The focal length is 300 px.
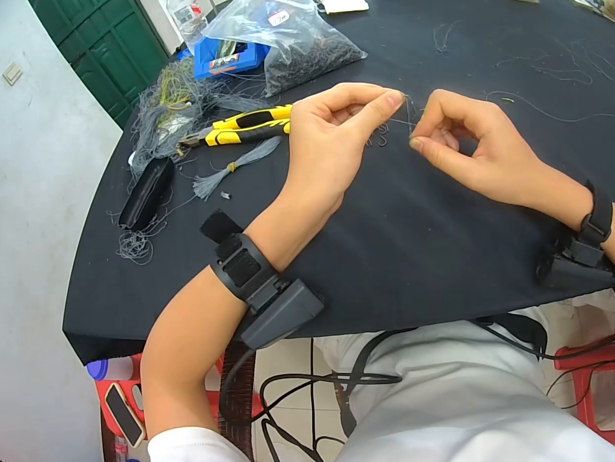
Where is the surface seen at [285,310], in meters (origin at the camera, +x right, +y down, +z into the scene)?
(-0.018, 0.058, 0.219)

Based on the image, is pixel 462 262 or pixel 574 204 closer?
pixel 574 204

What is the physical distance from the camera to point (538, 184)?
0.169 metres

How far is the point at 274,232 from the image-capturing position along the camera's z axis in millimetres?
210

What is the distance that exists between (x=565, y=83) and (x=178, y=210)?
577 mm

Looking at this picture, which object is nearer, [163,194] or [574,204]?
[574,204]

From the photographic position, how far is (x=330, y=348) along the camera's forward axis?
1.626 feet

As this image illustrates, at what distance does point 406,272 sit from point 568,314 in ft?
3.237

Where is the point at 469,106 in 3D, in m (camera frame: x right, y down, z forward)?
(0.105, -0.087, 0.171)

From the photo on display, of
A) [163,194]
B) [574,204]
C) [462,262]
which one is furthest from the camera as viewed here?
[163,194]

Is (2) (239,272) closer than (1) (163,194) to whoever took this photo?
Yes

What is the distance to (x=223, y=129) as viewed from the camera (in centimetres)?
38.2

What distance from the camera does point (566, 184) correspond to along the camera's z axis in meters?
0.163

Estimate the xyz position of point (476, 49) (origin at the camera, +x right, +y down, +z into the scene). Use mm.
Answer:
(251, -301, 365)

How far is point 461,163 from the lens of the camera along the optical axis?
18.7 centimetres

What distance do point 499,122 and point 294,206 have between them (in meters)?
0.151

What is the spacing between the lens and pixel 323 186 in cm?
19.9

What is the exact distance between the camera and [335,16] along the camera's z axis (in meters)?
0.531

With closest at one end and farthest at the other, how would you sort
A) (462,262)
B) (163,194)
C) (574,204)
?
(574,204) → (462,262) → (163,194)

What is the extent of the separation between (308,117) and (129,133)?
0.475m

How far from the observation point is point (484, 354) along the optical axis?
0.292m

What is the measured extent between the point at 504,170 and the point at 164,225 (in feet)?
1.193

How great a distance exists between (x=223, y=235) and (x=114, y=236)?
278mm
